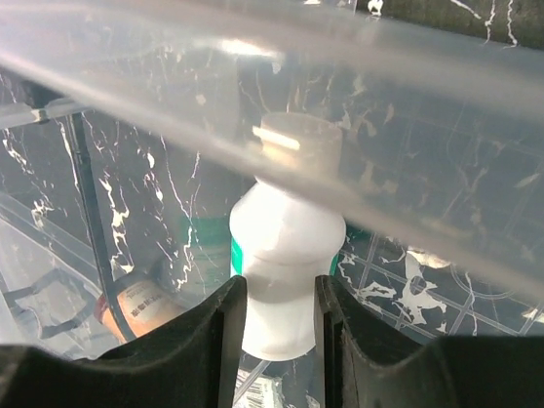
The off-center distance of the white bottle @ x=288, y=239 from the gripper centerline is 0.4 cm right.
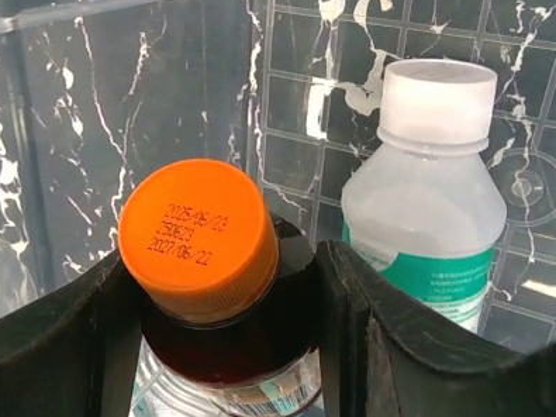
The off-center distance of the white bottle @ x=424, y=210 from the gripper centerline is 4.9 cm right.
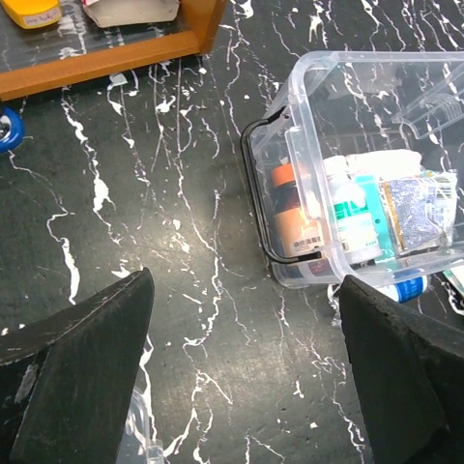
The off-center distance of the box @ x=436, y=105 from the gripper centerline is 19.4 cm right.
